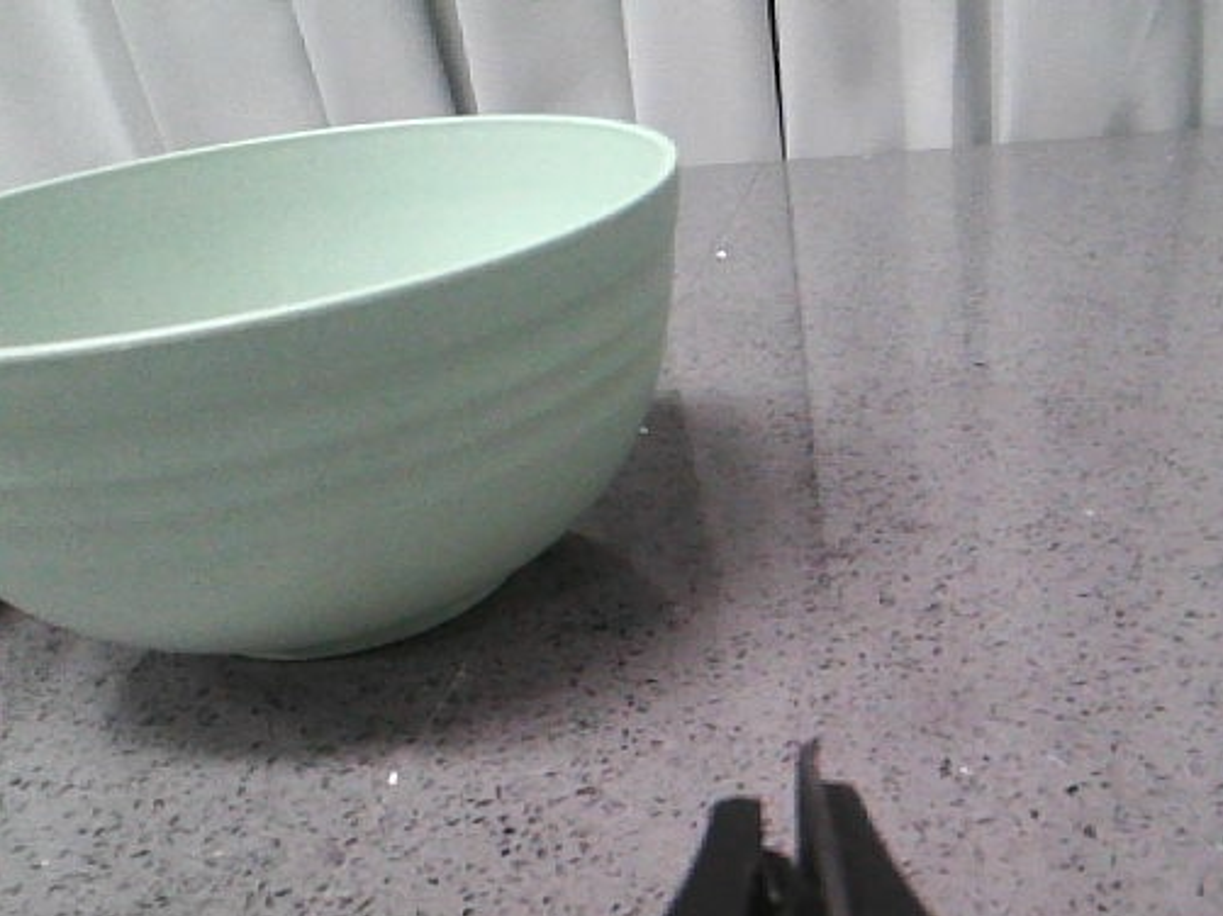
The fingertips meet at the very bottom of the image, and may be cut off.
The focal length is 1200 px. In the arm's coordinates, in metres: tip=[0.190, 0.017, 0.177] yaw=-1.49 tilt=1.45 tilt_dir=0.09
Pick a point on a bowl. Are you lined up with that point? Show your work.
Bowl: pixel (315, 393)
Where the gripper would land if it went straight down: below the image
Offset right in the image: about -0.079 m
Offset up in the image: about 0.108 m
Image right, in the arm's axes = (cos(yaw), sin(yaw)) = (cos(-1.49), sin(-1.49)) = (0.081, -0.997)
Image up, in the arm's axes = (-sin(yaw), cos(yaw)) = (0.997, 0.081)
Move = offset right * image right + offset up * image up = -0.079 * (0.081, -0.997) + 0.108 * (0.997, 0.081) = (0.101, 0.088) m
Goal = tip + move = (0.190, 0.017) + (0.101, 0.088) = (0.291, 0.105) m
Length of the move = sqrt(0.101^2 + 0.088^2) = 0.134 m
Lined up (within 0.02 m)? 0.134 >= 0.02, so no
